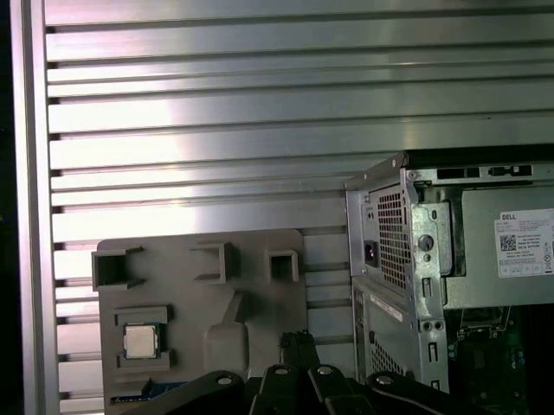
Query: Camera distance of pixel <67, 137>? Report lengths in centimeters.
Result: 37.3 cm
